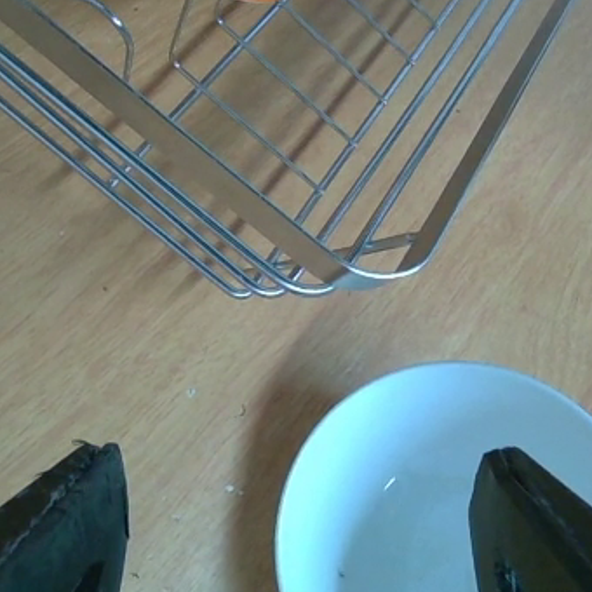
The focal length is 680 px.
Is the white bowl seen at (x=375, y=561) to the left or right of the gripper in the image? Right
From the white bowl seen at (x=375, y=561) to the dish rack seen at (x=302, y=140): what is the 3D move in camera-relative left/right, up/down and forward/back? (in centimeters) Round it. 3 centimeters left; 17 centimeters up; 5 centimeters forward
